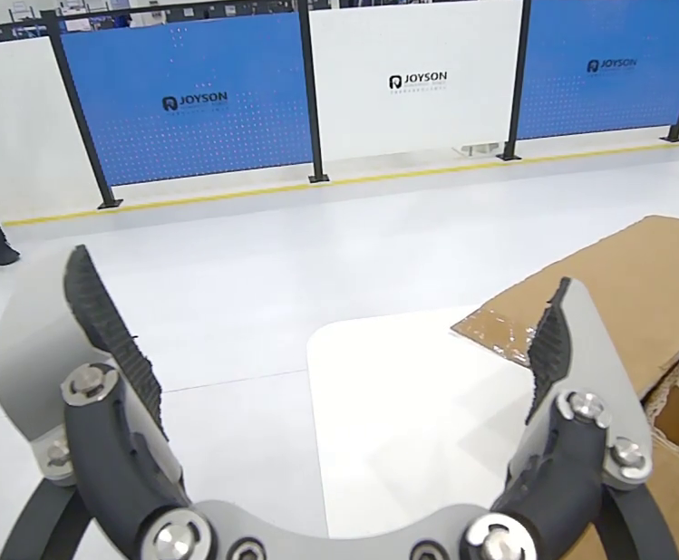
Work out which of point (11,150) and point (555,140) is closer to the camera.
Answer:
Point (11,150) is closer.
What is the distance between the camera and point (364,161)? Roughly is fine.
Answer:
Its depth is about 10 feet.
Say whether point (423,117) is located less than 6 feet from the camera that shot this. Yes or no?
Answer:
No
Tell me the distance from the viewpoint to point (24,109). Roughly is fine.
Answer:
8 feet.
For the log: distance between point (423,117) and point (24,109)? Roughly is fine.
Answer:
It's about 8 feet.
